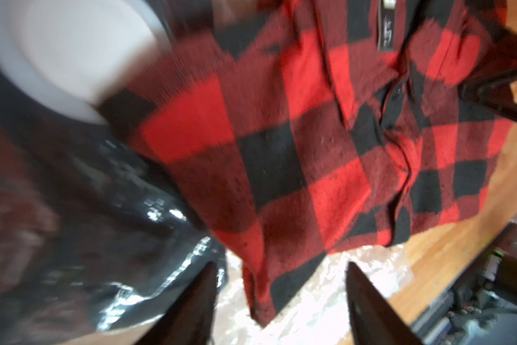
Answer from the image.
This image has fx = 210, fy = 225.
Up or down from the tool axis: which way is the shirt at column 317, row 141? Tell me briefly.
Move the gripper up.

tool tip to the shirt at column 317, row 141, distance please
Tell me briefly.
roughly 6.8 cm

